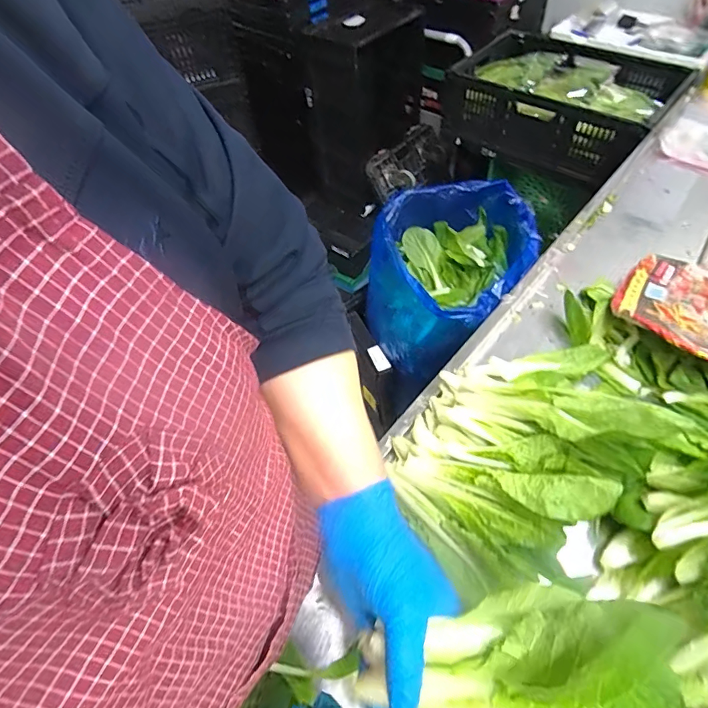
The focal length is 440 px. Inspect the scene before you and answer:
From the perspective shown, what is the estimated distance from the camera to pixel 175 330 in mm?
193

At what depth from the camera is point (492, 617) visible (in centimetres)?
30.1

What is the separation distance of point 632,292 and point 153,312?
2.552 ft

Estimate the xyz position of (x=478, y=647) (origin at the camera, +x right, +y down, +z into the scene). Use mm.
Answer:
(79, 184, 289)

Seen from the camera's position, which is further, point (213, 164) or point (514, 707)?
point (514, 707)

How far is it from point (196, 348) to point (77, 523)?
7.9cm

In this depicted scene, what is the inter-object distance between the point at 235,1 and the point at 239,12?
0.037 m

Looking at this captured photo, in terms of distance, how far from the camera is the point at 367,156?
5.201ft

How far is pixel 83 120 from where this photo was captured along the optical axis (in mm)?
155

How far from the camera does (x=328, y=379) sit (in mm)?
347

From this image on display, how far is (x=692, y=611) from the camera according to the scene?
16.02 inches

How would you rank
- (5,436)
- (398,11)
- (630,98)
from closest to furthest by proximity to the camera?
1. (5,436)
2. (630,98)
3. (398,11)

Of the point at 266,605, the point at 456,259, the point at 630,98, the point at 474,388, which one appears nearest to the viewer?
the point at 266,605

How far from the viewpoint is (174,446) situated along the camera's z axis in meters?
0.193

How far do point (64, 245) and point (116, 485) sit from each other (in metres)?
0.089

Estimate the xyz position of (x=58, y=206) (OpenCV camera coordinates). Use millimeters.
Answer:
(-99, -50, 148)

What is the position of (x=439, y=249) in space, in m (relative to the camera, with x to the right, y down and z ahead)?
(0.184, -0.226, 0.932)

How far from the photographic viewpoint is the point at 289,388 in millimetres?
338

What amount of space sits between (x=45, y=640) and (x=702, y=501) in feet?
1.772

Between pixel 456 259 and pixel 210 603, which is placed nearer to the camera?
pixel 210 603

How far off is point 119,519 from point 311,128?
1627 millimetres

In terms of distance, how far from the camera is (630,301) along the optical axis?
2.305 feet
